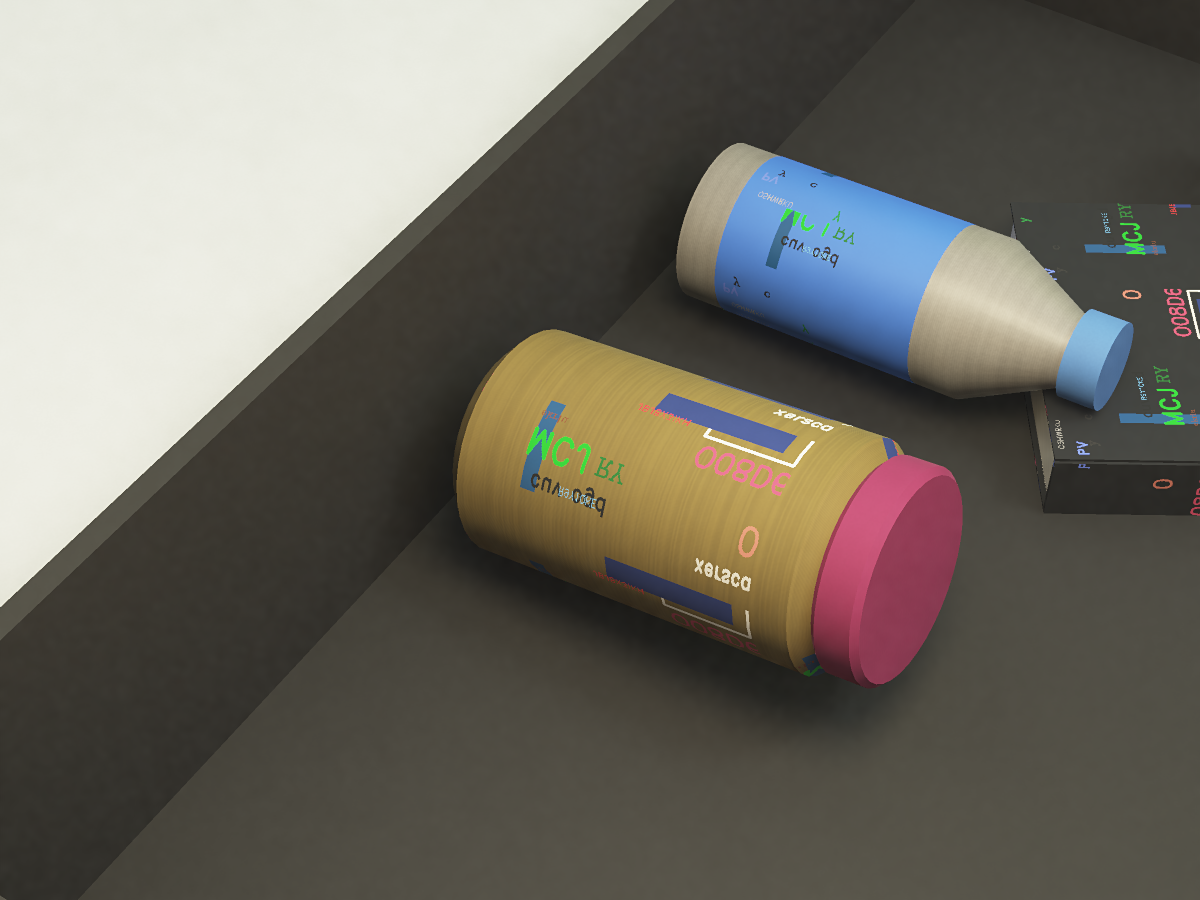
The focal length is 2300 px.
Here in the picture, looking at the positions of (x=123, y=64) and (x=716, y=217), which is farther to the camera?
(x=123, y=64)

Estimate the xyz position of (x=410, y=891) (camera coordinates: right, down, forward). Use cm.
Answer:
(-5.3, 12.4, 64.6)

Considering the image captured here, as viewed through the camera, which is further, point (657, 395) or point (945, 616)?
point (945, 616)

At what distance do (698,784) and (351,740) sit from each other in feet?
0.339

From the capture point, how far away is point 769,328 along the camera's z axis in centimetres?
80.4

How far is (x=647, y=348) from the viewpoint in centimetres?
79.6

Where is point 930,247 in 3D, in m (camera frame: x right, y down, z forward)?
(0.106, -0.065, 0.737)

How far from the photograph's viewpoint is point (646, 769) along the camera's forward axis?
675 millimetres

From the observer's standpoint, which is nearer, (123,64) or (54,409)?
(54,409)

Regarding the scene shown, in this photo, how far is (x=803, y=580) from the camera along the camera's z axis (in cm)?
62.6

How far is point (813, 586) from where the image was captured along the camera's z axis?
62.8 centimetres

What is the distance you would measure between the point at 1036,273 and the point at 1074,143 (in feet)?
0.512

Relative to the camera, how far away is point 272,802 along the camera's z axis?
26.20 inches

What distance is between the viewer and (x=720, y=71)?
79.4cm

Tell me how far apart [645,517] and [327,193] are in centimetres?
26.2

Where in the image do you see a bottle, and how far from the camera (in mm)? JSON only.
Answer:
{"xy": [890, 283], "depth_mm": 737}

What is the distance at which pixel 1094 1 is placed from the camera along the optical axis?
91.9 cm

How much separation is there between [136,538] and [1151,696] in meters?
0.308
